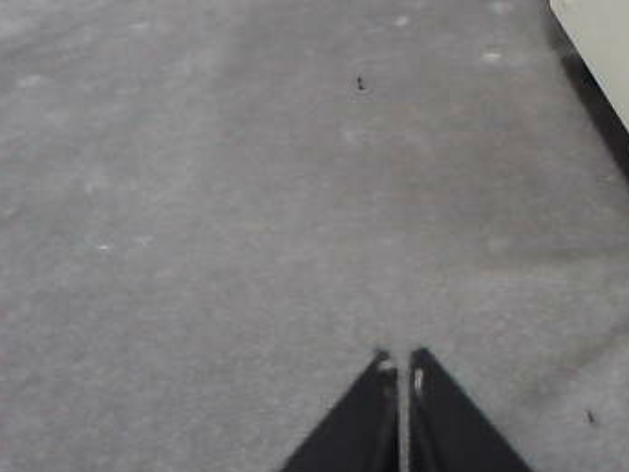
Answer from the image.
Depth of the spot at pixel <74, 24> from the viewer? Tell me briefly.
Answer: 0.622 meters.
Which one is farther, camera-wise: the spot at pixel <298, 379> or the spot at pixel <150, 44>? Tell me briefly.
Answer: The spot at pixel <150, 44>, I'd say.
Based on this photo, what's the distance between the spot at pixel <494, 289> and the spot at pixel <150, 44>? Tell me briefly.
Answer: Roughly 0.344 meters in a straight line.
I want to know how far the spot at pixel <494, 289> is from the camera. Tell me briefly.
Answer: Maybe 0.308 meters.
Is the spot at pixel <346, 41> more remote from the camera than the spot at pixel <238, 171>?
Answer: yes
